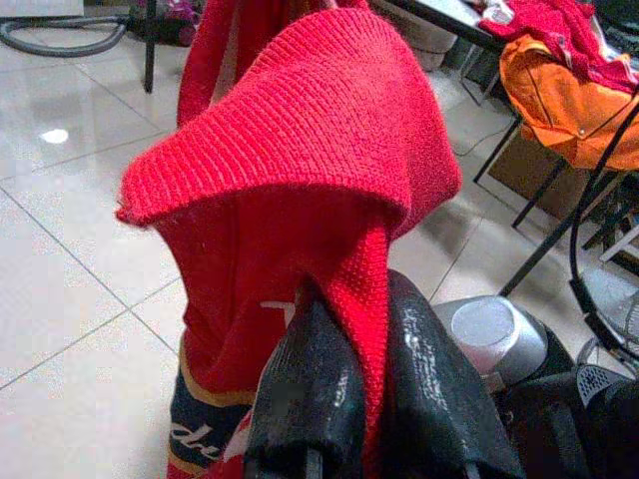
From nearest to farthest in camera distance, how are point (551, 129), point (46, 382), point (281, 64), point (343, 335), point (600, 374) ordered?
point (343, 335), point (281, 64), point (600, 374), point (46, 382), point (551, 129)

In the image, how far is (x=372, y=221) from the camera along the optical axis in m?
0.070

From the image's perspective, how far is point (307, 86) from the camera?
0.068 meters

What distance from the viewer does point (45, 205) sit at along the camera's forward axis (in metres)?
1.008

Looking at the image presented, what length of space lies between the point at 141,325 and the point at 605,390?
0.832 meters

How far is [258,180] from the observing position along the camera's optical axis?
6.0cm

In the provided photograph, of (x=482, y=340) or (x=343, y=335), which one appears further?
(x=482, y=340)

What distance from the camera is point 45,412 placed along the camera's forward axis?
0.701 meters

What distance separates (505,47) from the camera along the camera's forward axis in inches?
37.18

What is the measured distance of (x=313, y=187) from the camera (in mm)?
62

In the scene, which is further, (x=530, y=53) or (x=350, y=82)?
(x=530, y=53)

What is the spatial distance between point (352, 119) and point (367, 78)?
0.050ft

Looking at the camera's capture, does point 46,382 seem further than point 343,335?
Yes

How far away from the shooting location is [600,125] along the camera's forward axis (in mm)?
895

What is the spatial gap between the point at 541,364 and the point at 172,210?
36.9 cm

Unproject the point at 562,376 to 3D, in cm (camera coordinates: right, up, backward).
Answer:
(18.0, -10.3, -30.2)

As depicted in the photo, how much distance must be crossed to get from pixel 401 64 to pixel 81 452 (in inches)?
32.33

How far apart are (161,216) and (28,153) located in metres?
1.333

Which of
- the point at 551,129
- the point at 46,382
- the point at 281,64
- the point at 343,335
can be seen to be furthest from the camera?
the point at 551,129

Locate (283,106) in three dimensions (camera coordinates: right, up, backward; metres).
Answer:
(-0.006, 0.022, -0.066)

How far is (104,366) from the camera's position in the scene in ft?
2.571

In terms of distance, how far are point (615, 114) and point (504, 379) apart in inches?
32.34

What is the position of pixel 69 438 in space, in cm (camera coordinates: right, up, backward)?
(-42.9, -33.8, -68.5)
